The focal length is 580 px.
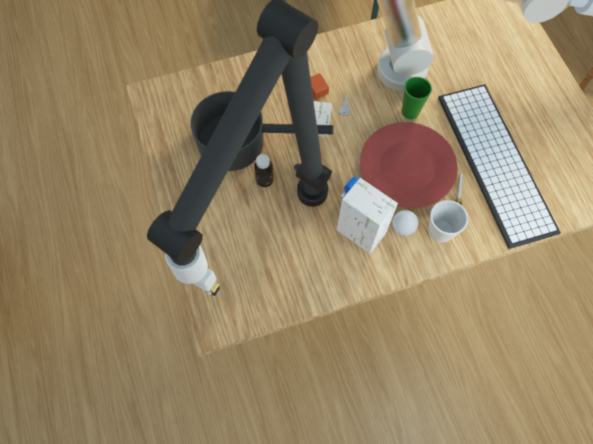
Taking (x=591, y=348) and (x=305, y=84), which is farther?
(x=591, y=348)

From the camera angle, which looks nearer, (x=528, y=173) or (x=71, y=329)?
(x=528, y=173)

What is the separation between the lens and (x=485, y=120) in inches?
57.63

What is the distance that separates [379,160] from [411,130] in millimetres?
118

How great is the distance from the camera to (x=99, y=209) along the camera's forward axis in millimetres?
2361

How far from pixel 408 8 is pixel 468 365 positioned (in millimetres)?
1361

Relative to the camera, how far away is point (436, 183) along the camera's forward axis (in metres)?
1.403

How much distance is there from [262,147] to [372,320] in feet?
3.305

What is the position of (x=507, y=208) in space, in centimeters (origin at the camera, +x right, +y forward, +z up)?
(49.6, 136.8, 3.2)

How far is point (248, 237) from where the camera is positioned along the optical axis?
1.356 metres

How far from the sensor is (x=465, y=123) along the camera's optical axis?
1457mm

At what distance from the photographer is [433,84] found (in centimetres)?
152.2

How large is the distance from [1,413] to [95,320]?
1.442 ft

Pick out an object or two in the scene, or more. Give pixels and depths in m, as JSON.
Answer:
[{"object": "cup", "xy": [447, 220], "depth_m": 1.364}, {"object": "block", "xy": [319, 86], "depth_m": 1.482}, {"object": "ball", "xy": [405, 223], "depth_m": 1.312}, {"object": "keyboard", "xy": [498, 167], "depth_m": 1.413}]

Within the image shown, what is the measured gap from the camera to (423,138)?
57.00 inches

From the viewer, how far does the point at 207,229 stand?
136.3 cm

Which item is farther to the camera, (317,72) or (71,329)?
(71,329)

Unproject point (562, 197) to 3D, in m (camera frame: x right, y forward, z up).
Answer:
(0.640, 1.398, 0.060)
